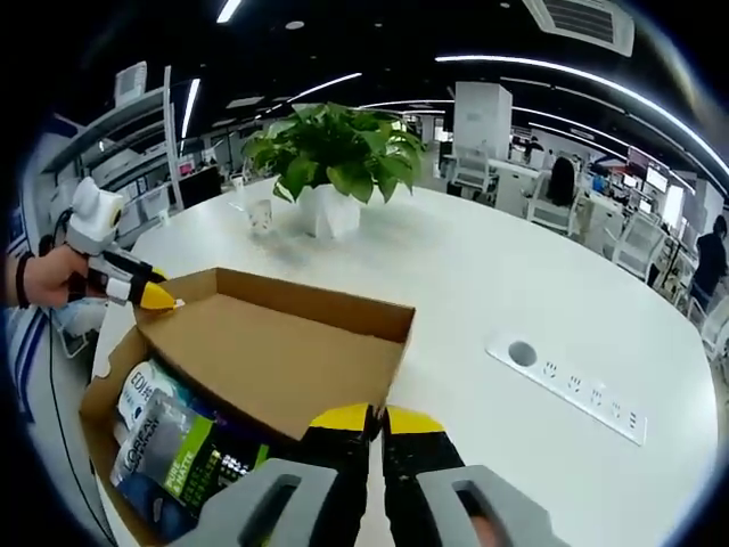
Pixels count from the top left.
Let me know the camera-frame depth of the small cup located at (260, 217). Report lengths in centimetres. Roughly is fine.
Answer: ~53 cm
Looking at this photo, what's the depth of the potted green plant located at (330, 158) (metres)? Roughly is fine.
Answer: ~0.39 m
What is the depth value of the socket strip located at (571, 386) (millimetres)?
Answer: ~210 mm
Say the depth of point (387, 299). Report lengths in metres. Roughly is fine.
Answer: ~0.35 m
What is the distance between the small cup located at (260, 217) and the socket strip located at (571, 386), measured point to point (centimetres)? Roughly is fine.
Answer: ~69 cm
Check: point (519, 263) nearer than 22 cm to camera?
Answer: no
